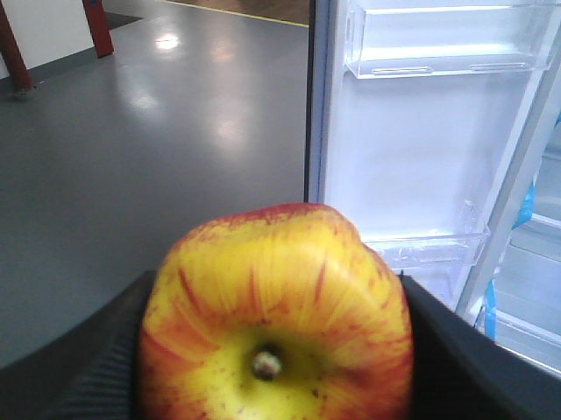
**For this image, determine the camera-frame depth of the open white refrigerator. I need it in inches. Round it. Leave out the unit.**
29

